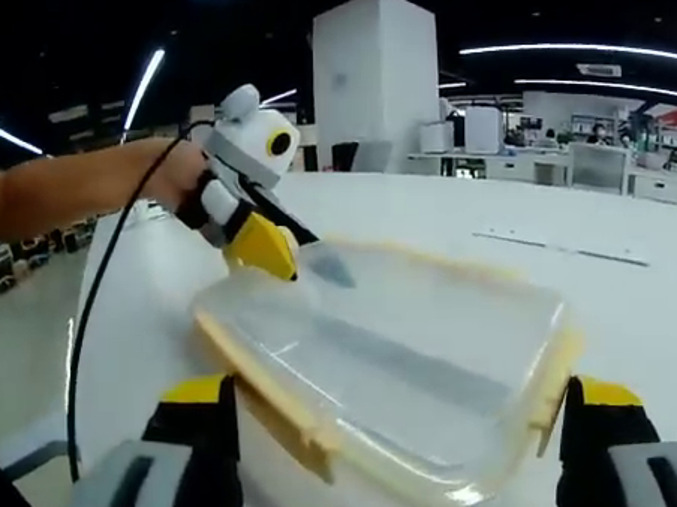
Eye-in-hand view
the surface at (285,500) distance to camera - 13 cm
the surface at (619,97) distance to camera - 367 cm
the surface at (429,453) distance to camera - 14 cm
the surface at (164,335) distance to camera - 30 cm
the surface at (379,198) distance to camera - 86 cm
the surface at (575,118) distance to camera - 439 cm
